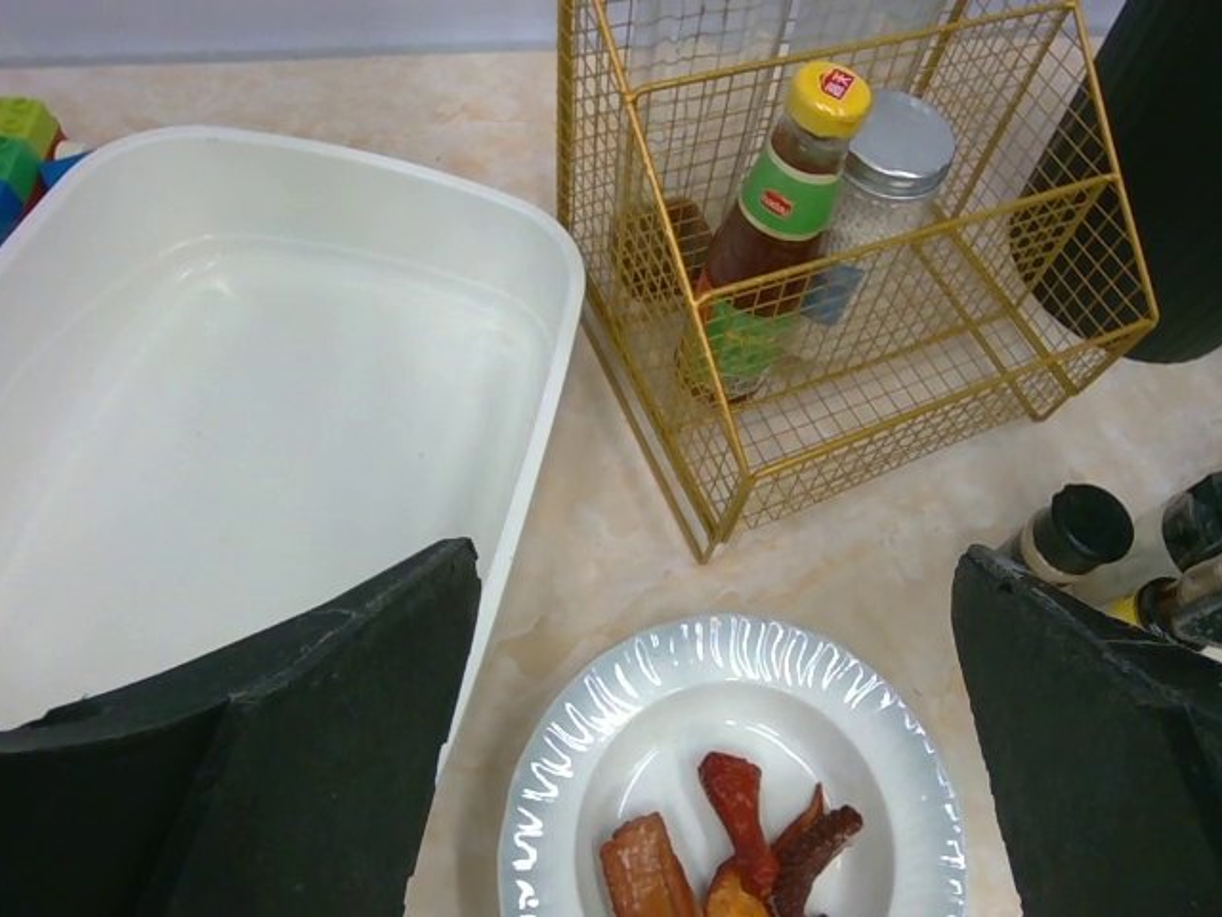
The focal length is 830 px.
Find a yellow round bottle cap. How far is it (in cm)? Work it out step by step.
Position in the image: (831, 96)
Edges: (791, 81), (864, 117)
Size in the image = sqrt((864 - 791)**2 + (117 - 81)**2) = 81 px
True size ~ 3.1 cm
Depth = focal length * true size / size in the image = 830 * 3.1 / 81 = 31.8 cm
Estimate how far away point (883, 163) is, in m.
0.36
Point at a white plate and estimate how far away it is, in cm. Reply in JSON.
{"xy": [724, 682], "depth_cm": 40.2}
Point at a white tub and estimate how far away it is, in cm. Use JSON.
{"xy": [224, 400], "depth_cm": 45.7}
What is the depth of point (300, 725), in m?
0.09
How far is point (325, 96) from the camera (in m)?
0.58
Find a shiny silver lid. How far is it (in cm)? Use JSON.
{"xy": [904, 144], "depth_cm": 37.0}
